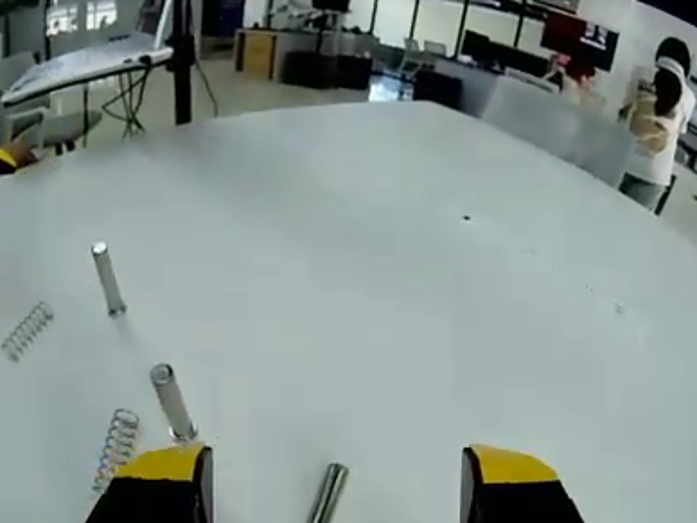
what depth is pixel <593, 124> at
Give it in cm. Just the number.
84.2
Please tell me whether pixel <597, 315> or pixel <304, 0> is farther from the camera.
pixel <304, 0>
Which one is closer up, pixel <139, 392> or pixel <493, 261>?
pixel <139, 392>
